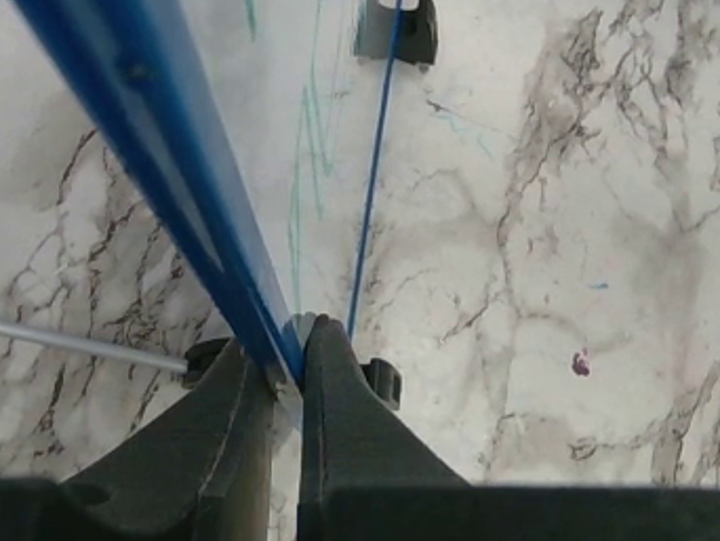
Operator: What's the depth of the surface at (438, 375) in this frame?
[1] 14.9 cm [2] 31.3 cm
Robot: 2
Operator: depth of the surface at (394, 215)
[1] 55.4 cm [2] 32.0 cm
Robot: 2
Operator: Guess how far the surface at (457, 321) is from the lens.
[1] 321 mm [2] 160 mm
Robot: 1
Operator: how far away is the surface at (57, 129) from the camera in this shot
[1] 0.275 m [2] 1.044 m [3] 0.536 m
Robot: 1
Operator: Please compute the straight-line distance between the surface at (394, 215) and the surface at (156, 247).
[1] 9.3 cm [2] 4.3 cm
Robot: 1
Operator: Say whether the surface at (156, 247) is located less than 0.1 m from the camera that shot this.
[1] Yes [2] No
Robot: 2
